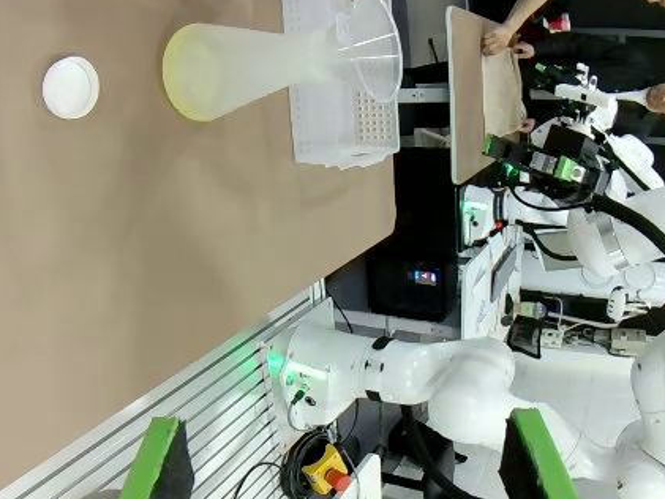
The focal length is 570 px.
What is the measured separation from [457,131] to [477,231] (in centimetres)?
37.8

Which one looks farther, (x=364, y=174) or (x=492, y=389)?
(x=364, y=174)

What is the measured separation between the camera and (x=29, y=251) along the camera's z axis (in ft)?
1.39

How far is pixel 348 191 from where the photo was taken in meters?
0.91

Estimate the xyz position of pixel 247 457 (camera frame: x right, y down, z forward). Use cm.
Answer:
(-15.0, 36.0, 94.5)

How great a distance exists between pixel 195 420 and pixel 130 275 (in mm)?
379

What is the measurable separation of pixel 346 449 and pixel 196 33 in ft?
3.33

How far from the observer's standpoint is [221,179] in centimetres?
63.9

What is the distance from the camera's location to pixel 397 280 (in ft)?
9.53

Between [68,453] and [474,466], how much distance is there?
3270 millimetres

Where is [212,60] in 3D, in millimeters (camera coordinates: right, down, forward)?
(-115, -180, 520)

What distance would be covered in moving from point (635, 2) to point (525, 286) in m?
2.81

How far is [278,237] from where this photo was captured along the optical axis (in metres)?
0.75

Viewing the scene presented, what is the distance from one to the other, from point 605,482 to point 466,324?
1240 millimetres

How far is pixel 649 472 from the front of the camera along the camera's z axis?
0.72 m

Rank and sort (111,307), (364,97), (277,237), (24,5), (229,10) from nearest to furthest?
1. (24,5)
2. (111,307)
3. (229,10)
4. (277,237)
5. (364,97)

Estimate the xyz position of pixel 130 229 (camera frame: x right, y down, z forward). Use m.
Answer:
(-0.192, -0.020, 0.522)

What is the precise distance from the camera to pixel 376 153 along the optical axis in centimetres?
83.4

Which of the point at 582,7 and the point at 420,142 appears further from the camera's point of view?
the point at 582,7

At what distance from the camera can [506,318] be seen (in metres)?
2.62

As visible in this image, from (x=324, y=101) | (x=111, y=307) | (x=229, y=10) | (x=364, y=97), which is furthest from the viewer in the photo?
(x=364, y=97)

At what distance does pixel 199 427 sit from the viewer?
0.83m

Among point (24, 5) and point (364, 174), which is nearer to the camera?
point (24, 5)
